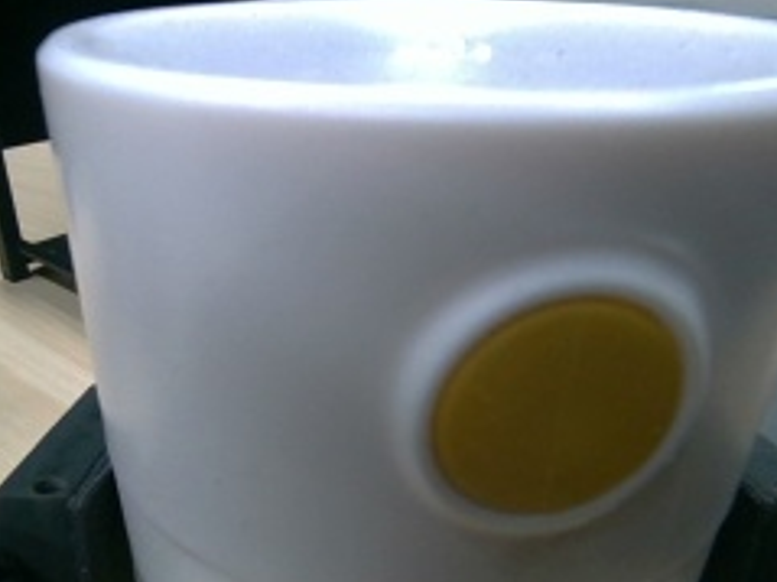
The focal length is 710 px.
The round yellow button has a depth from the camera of 1.7 inches.
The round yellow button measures 0.6 inches across.
